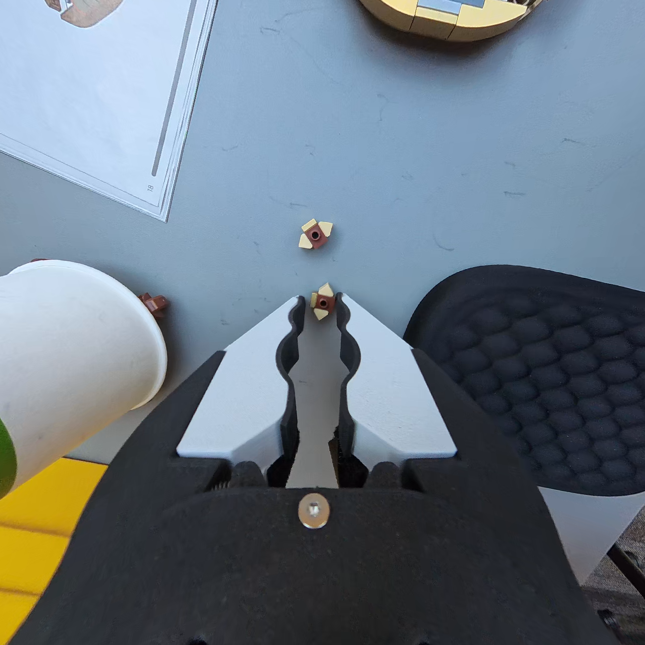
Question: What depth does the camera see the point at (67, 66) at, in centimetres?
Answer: about 12 cm

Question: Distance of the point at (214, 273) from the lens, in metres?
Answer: about 0.15 m

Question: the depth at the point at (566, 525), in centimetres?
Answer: about 20 cm

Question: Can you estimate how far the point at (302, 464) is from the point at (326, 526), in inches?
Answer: about 6 in

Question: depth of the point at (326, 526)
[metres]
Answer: about 0.05 m

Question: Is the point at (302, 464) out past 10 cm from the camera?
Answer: yes

